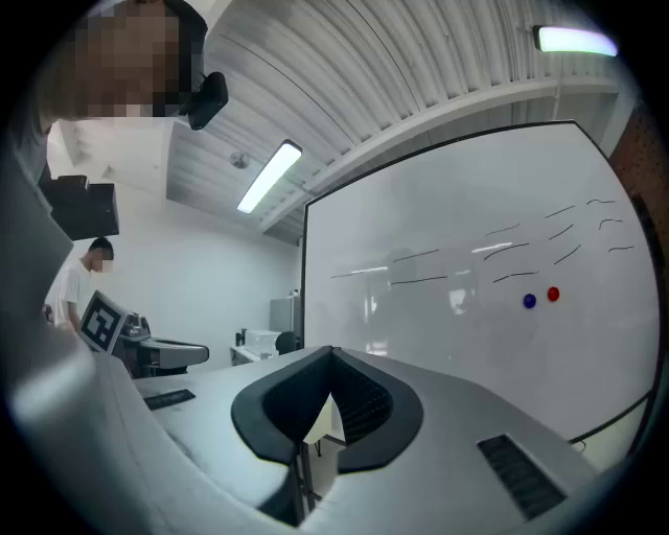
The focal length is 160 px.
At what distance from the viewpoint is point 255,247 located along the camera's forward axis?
2.816 m

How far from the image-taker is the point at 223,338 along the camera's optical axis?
6.667ft

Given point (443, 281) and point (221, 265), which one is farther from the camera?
point (221, 265)

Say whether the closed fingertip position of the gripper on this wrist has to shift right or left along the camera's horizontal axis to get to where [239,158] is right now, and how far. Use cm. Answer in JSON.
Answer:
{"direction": "left", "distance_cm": 92.1}

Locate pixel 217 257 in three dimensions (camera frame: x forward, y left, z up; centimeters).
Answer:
(224.7, 193.5, 16.3)

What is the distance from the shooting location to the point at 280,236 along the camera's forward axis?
10.853 feet

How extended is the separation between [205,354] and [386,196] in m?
0.594

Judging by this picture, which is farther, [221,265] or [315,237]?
[221,265]

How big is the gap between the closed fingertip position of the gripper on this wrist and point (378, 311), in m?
0.329

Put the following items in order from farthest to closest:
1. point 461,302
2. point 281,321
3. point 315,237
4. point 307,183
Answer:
1. point 281,321
2. point 307,183
3. point 315,237
4. point 461,302

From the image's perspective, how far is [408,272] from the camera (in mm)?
385

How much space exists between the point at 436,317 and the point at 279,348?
117.0 centimetres

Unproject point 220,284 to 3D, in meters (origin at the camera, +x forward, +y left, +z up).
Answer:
(2.195, 1.851, -0.277)

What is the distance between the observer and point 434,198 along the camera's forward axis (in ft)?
1.251

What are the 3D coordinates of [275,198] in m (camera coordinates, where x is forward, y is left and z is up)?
(2.364, 0.982, 1.134)

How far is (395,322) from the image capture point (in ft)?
1.222

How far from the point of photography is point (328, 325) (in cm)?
48.4

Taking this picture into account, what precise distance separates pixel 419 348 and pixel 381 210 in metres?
0.404

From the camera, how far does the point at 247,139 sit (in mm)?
1354

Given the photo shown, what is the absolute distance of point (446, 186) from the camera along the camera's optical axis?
0.365m

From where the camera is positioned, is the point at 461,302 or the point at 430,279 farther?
the point at 430,279

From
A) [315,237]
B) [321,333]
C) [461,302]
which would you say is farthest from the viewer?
[315,237]

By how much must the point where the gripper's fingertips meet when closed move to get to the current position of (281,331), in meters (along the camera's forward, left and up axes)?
(2.330, 0.886, -1.013)

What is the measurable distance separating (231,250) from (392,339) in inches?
113.87

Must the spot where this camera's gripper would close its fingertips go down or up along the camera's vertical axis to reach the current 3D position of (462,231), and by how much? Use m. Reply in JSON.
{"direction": "up", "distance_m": 0.142}

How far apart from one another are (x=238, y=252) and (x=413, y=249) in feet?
9.504

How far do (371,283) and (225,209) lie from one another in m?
3.035
